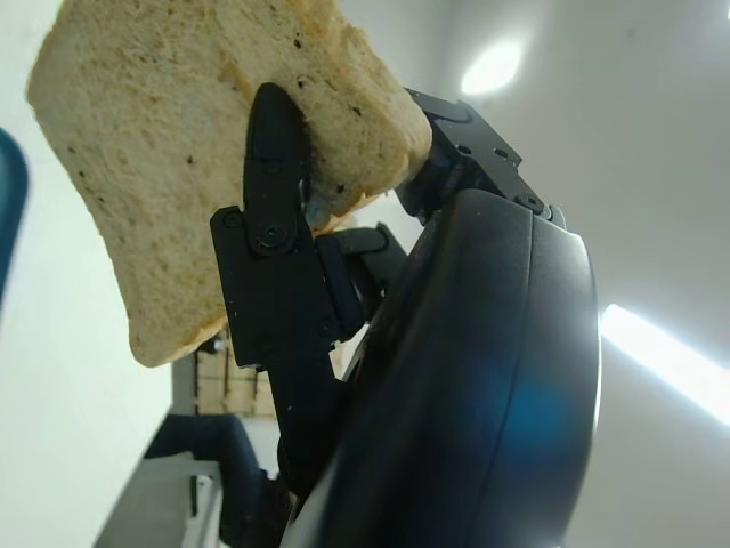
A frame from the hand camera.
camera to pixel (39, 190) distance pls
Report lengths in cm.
27 cm.

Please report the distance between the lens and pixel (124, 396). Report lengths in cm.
47 cm.

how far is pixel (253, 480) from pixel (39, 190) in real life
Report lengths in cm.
142 cm.

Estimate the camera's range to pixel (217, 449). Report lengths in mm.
1360 mm.

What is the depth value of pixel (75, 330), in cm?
34 cm.

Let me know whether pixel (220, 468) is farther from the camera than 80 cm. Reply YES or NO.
YES.

